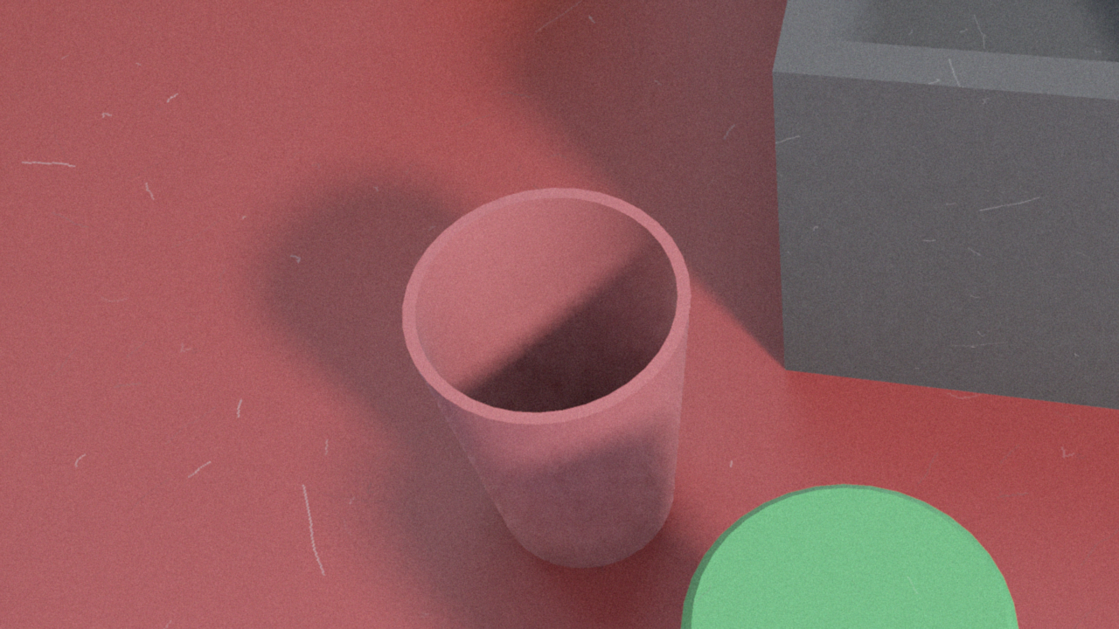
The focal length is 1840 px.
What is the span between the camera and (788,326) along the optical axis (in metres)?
0.49

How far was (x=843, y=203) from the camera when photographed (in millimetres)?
441

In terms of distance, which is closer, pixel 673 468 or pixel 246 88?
pixel 673 468

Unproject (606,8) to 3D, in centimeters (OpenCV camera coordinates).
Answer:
(1.5, -9.9, 59.4)

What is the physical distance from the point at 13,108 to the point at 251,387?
14.7cm

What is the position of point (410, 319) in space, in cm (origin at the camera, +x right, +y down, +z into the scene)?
(-3.4, 0.1, 42.3)

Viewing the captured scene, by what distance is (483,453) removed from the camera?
42.9 centimetres

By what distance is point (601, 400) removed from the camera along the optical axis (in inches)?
15.90

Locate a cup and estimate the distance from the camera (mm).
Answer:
(555, 343), 477 mm

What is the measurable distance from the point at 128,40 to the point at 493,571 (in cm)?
24.2

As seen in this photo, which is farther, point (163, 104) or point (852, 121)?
point (163, 104)

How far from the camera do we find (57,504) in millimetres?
509

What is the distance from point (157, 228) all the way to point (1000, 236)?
260mm

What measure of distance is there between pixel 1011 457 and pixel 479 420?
15.5cm

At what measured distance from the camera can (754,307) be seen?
51.9 centimetres

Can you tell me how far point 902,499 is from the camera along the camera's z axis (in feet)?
1.10

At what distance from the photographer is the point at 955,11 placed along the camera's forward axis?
57.1 cm

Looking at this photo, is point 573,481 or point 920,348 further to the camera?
point 920,348
